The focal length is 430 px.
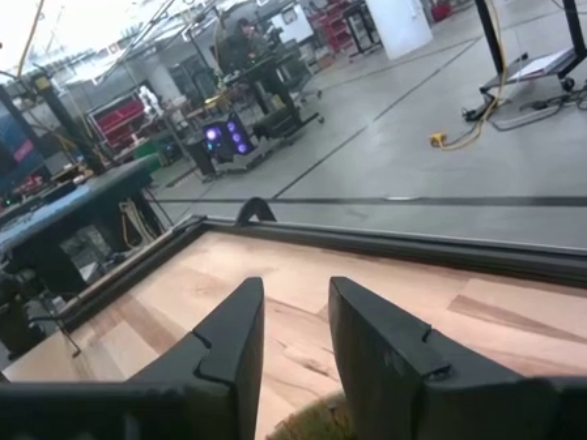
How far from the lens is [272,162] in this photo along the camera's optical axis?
4745mm

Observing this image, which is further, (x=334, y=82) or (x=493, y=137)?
(x=334, y=82)

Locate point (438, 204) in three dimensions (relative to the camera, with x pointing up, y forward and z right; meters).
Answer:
(0.085, 2.386, 0.782)

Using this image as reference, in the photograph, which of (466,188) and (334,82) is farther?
(334,82)

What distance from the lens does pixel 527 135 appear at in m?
2.61

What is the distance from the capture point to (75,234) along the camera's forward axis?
3.420 ft

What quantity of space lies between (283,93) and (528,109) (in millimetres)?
2937

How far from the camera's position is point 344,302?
91mm

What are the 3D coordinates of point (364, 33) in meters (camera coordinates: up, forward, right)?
(2.457, 5.654, 0.914)

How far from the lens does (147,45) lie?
15.520ft

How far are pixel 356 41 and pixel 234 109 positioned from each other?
1.89m

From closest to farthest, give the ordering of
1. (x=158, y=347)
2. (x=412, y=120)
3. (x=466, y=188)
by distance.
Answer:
(x=158, y=347)
(x=466, y=188)
(x=412, y=120)

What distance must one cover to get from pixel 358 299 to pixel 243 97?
533.6 cm

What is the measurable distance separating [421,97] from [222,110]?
227.3 centimetres

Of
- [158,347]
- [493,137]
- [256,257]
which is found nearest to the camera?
[158,347]

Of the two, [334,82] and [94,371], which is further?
[334,82]

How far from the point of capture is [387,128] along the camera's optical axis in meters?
3.90

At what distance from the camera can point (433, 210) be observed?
2346 millimetres

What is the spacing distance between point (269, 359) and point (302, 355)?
0.03m

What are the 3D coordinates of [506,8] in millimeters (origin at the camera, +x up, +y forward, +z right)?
(1942, 4042, 1940)

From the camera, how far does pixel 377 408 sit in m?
0.08

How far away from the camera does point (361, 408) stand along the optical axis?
0.275ft

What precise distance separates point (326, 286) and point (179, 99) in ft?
16.24
